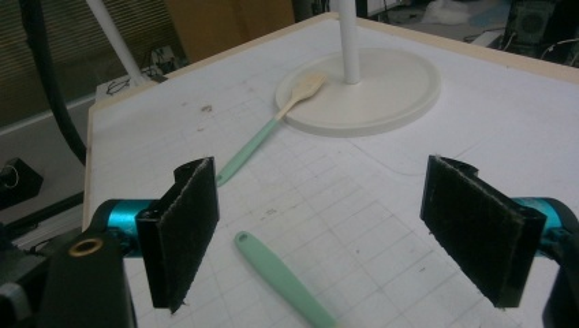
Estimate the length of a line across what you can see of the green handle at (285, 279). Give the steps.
Physical span ≈ 1.6 cm
Endpoints: (276, 290), (292, 273)
Span in the image = √((292 − 276)² + (290 − 273)²) = 23 px
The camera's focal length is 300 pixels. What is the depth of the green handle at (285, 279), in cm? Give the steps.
Depth = focal length × physical span / span in the image = 300 × 1.6 / 23 = 20.9 cm
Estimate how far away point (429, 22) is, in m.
2.156
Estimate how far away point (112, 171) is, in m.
0.367
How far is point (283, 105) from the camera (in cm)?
37.7
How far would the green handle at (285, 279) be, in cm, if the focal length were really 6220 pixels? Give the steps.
Depth = focal length × physical span / span in the image = 6220 × 1.6 / 23 = 432.7 cm
